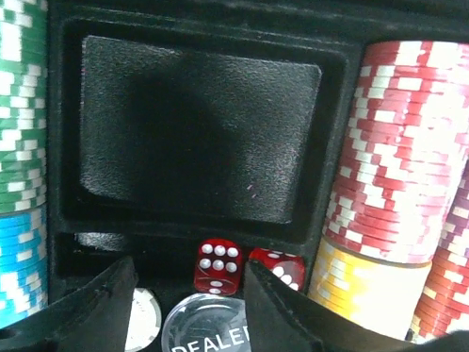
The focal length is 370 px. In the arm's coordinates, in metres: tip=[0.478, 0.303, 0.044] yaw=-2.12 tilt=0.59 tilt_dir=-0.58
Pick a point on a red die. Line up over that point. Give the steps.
Red die: at (219, 265)
Spot straight below the gripper: (187, 259)
Gap right in the image ≈ 0.012 m
Gap up in the image ≈ 0.004 m
Image right, in the arm's axes = (cos(yaw), sin(yaw)) = (cos(-2.12), sin(-2.12)) = (-0.522, -0.853)
Image up, in the arm's axes = (-sin(yaw), cos(yaw)) = (0.853, -0.522)
Move = gap right * image right + gap up * image up = 0.012 * (-0.522, -0.853) + 0.004 * (0.853, -0.522) = (-0.003, -0.012) m
New position = tip + move = (0.478, 0.303) + (-0.003, -0.012) = (0.475, 0.291) m
Length of the move = sqrt((-0.003)^2 + (-0.012)^2) = 0.012 m
Lined up before the move (within 0.02 m)? 0.012 < 0.02, so yes
